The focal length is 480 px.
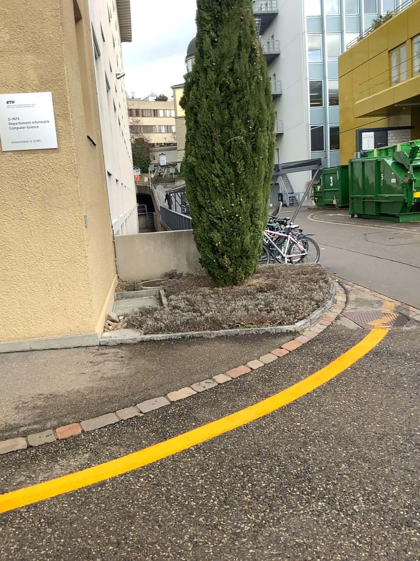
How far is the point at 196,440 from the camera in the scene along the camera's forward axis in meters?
3.02

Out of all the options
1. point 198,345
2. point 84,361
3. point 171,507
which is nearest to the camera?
point 171,507

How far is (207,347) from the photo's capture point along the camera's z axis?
15.6 feet

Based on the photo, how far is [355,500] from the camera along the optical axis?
7.98 feet

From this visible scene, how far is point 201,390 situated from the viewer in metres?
3.80

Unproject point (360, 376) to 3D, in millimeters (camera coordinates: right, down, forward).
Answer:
(1203, 772, 3900)

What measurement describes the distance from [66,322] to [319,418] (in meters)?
2.71

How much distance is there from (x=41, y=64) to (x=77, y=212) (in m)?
1.39

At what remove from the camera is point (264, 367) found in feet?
13.8

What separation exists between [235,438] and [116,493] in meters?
0.84

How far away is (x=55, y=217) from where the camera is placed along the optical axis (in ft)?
15.2

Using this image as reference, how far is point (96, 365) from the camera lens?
4315 millimetres

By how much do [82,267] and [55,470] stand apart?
2.39 metres

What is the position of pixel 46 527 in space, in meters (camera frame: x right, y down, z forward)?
(-0.77, 1.16, 2.30)

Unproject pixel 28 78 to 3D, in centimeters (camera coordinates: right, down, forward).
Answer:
(-167, -186, 440)

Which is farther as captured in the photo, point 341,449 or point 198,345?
point 198,345

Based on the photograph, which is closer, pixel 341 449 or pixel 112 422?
pixel 341 449

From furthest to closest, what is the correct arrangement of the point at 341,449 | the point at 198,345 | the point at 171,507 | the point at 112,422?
the point at 198,345 → the point at 112,422 → the point at 341,449 → the point at 171,507

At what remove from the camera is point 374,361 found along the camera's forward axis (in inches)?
166

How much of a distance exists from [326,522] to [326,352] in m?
2.31

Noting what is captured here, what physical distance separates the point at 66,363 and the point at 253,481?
2.36m

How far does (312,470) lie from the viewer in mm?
2688

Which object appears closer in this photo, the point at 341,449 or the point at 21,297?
the point at 341,449
